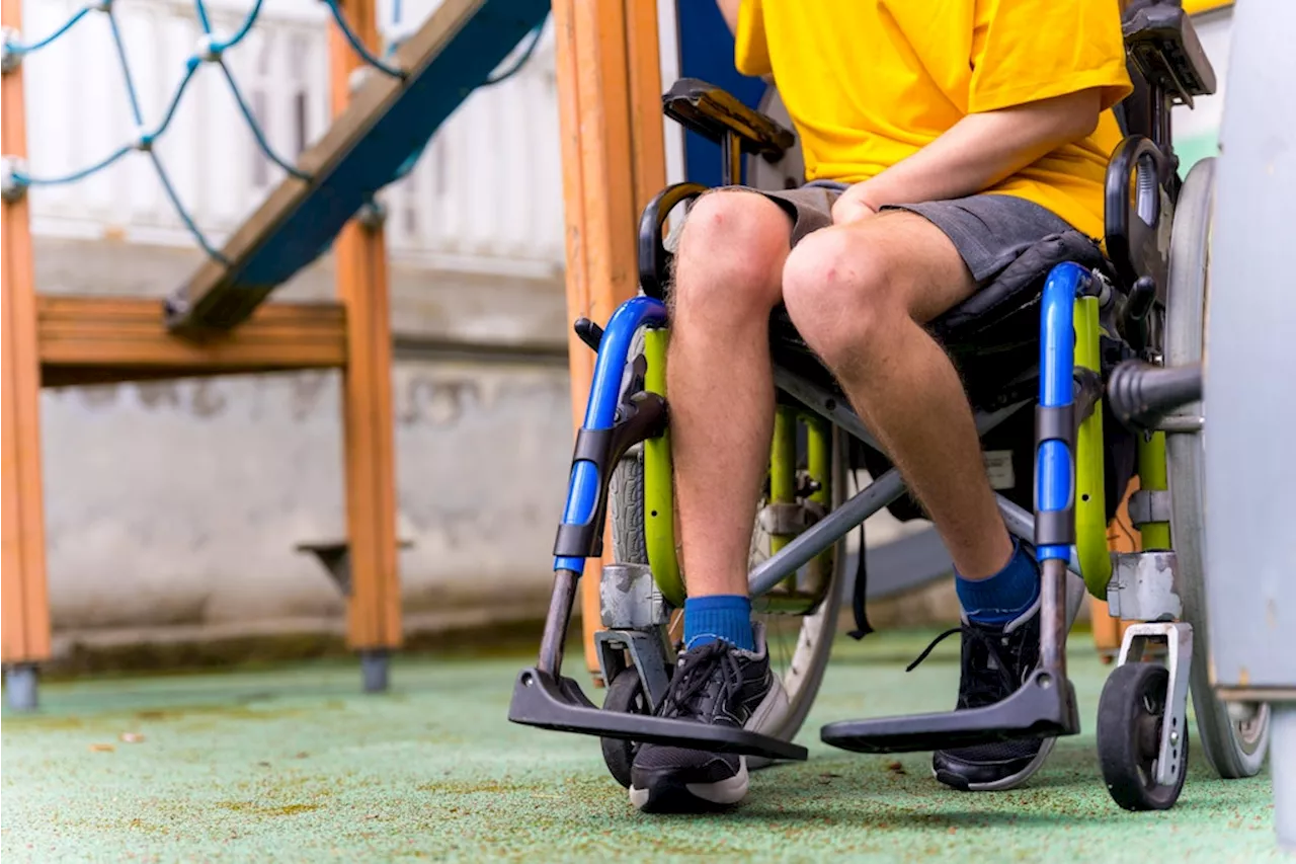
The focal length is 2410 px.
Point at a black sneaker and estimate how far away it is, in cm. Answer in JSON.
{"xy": [996, 684], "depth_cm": 217.8}
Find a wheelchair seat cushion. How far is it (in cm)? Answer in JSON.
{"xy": [979, 319], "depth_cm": 209.1}
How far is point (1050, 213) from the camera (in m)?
2.140
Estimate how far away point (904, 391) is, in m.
2.016
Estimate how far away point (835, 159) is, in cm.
231.2
